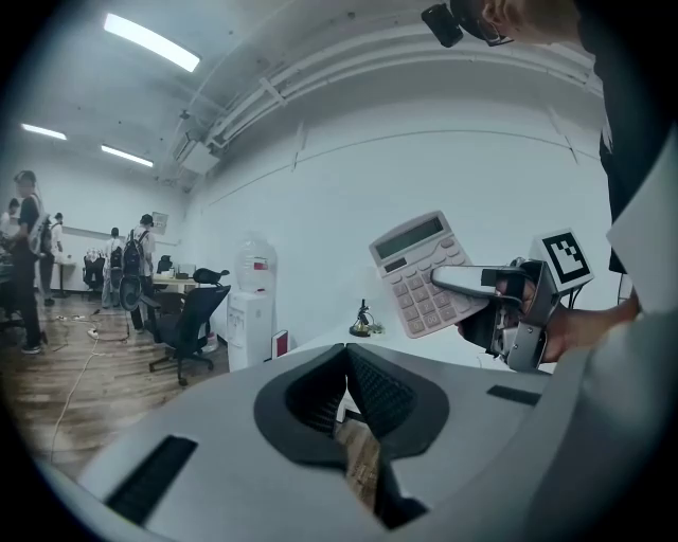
foreground pick, the surface at (370, 235) vs the surface at (290, 205): The surface at (370, 235)
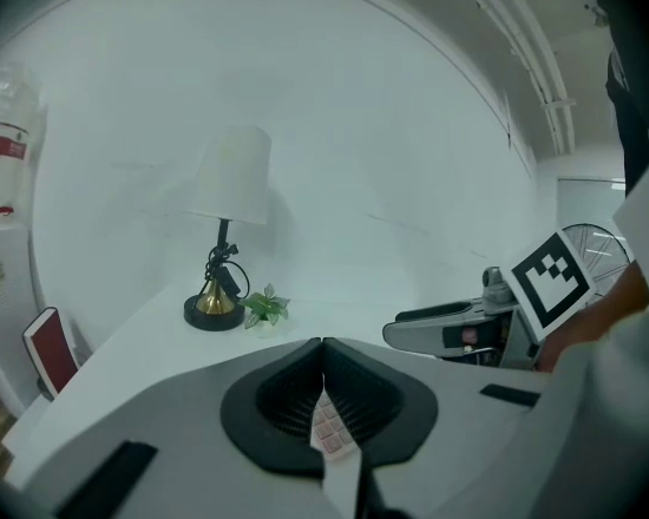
foreground pick, the surface at (428, 268) vs the surface at (216, 223): The surface at (216, 223)
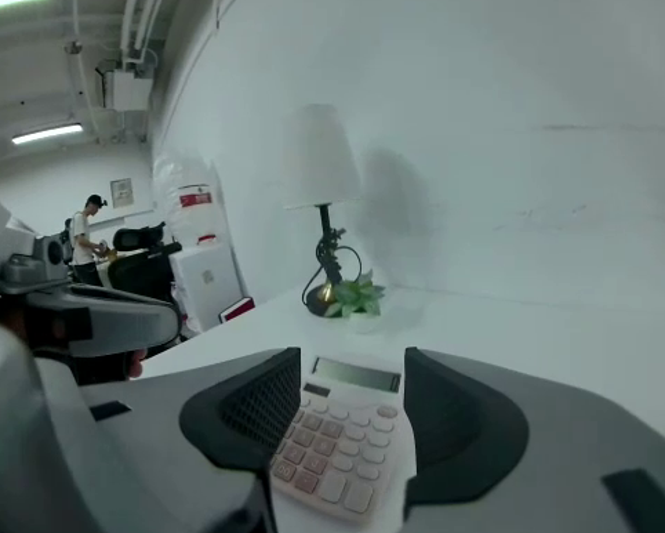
foreground pick, the surface at (414, 203) vs the surface at (249, 159): The surface at (414, 203)
